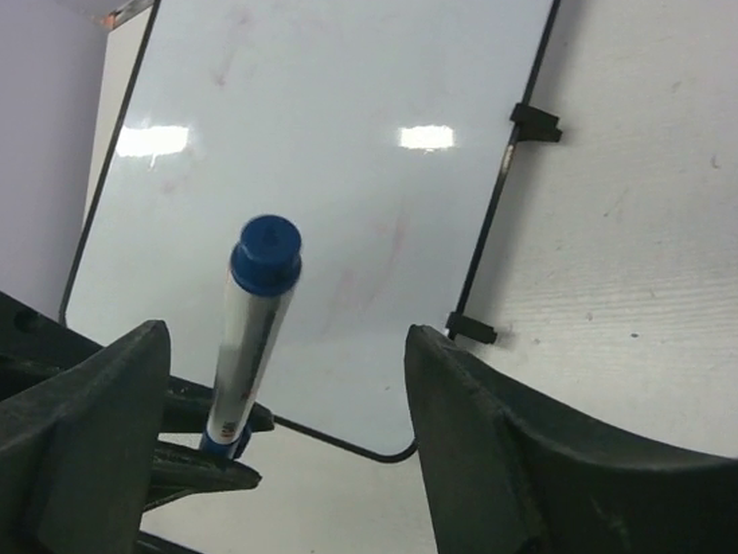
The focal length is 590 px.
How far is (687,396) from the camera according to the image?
14.32 inches

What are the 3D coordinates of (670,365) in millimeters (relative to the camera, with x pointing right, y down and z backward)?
(177, 52, -371)

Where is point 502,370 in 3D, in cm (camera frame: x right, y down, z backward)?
(9.2, 6.5, -42.7)

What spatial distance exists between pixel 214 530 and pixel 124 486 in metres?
0.511

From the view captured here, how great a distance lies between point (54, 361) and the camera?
17.0 centimetres

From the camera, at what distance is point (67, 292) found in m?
0.442

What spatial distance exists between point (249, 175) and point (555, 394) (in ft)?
0.863

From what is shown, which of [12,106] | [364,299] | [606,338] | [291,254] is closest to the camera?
[291,254]

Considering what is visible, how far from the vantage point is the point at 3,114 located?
0.781 meters

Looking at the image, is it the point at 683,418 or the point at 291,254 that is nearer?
the point at 291,254

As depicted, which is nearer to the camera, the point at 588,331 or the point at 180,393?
the point at 180,393

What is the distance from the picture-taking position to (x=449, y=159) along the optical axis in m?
0.422

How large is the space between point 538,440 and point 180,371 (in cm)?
39.9

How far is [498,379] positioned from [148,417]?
0.240 ft

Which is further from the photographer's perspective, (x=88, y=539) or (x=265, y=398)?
(x=265, y=398)

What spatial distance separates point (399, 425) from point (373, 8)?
0.993ft

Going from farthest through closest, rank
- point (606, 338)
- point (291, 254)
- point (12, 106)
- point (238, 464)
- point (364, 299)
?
point (12, 106)
point (364, 299)
point (606, 338)
point (238, 464)
point (291, 254)

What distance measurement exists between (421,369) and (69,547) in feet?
0.250

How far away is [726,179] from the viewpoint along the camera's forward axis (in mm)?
370

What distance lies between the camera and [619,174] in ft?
1.326

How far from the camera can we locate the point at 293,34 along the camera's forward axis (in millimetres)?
429

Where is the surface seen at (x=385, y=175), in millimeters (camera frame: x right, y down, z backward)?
(10, -73, -424)

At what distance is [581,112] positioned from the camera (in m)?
0.424
